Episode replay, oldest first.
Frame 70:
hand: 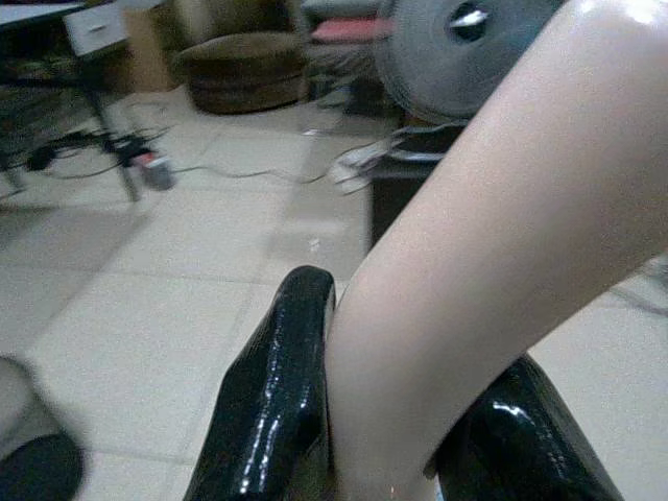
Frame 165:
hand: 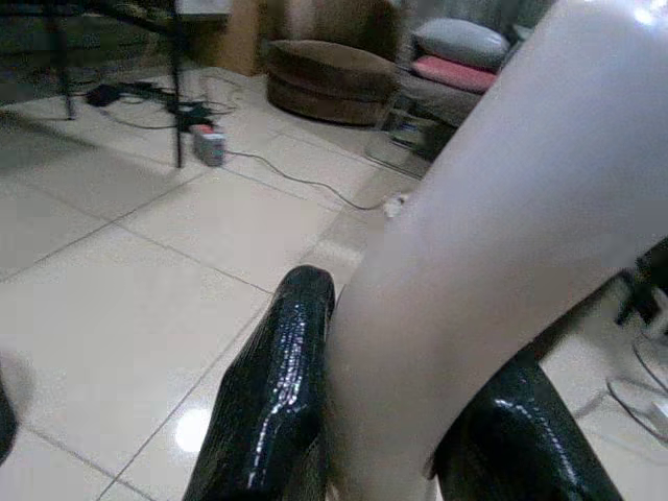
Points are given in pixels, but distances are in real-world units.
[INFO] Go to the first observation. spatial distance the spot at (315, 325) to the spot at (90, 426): 1.019 m
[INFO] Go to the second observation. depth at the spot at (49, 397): 0.741 m
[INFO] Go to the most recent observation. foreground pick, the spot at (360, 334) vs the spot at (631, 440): the spot at (360, 334)
